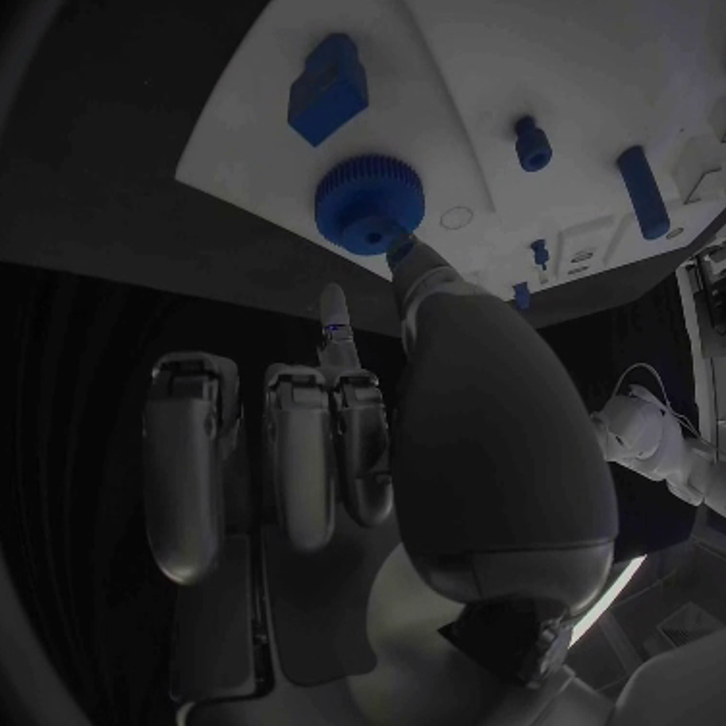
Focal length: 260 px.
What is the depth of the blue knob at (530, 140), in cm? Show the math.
Physical size ≈ 1.8 cm
Edges: (522, 117), (540, 169)
Size in pixels = √((540 − 522)² + (169 − 117)²) = 55 px
Distance from the camera = focal length × physical size / size in pixels = 260 × 1.8 / 55 = 8.5 cm
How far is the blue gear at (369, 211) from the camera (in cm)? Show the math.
Physical size ≈ 4.4 cm
Edges: (369, 155), (369, 253)
Size in pixels = 253 − 155 = 98 px
Distance from the camera = focal length × physical size / size in pixels = 260 × 4.4 / 98 = 11.7 cm
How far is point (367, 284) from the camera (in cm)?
25.9
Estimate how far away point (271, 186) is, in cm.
11.5
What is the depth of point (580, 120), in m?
0.08
